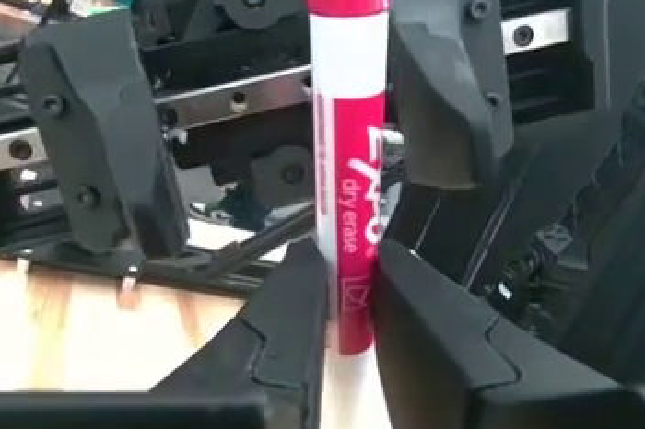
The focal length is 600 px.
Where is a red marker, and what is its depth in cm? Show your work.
Position in the image: (347, 109)
Opposite edges: (312, 93), (384, 93)
Size in pixels = 384 − 312 = 72 px
Actual size ≈ 1.1 cm
Distance = focal length × actual size ÷ size in pixels = 600 × 1.1 ÷ 72 = 9.2 cm
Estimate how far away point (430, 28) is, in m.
0.137
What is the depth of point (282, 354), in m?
0.066
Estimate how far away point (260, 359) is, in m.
0.064
